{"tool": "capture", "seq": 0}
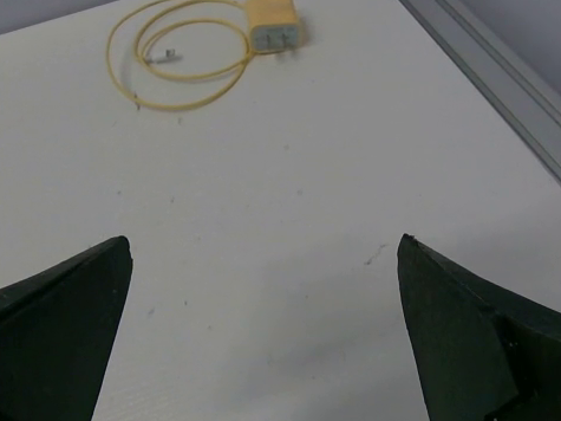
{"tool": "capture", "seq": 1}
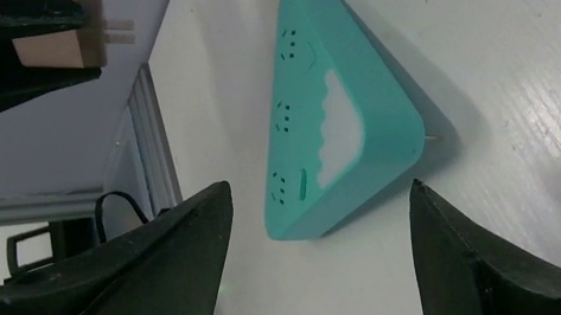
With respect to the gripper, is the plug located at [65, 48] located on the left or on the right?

left

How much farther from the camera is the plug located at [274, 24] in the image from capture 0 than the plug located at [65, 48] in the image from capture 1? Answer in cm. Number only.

10.8

